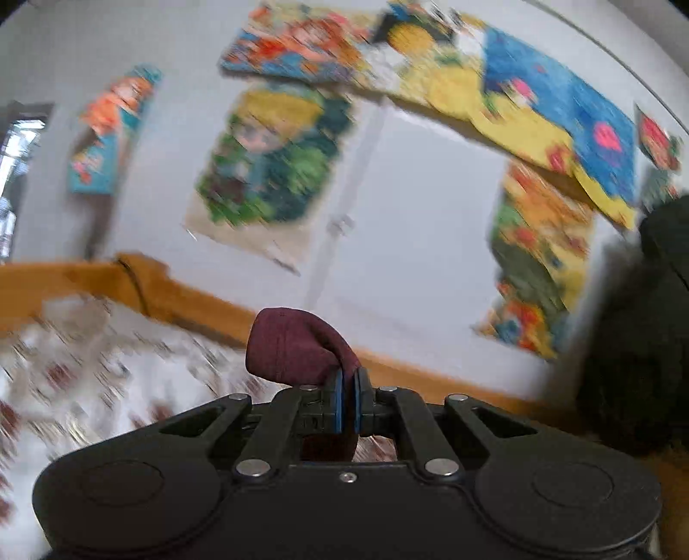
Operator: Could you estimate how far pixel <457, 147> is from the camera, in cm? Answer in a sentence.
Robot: Pixel <457, 147> lies at roughly 57.2 centimeters from the camera.
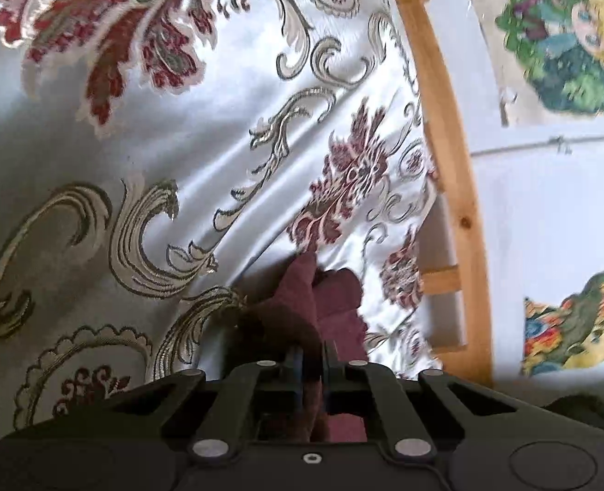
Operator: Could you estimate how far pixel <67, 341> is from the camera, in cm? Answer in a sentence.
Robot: Pixel <67, 341> lies at roughly 11.3 centimeters from the camera.
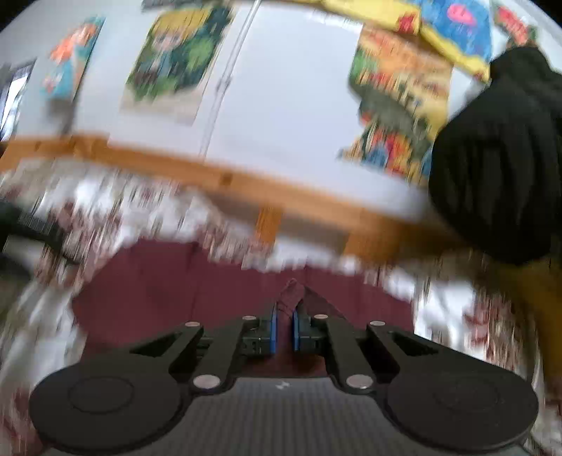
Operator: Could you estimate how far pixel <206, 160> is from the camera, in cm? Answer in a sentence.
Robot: Pixel <206, 160> lies at roughly 51.5 centimeters from the camera.
